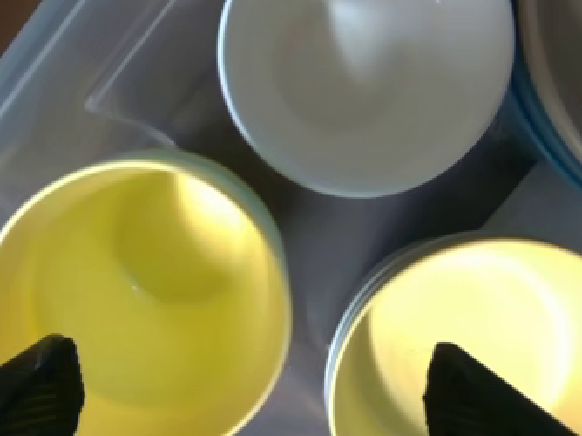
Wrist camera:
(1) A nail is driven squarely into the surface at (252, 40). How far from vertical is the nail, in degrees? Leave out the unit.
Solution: 28
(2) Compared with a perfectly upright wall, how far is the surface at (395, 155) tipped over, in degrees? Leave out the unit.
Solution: 71
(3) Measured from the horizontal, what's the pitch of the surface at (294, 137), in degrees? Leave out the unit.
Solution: 28
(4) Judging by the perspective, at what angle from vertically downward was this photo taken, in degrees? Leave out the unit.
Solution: 11
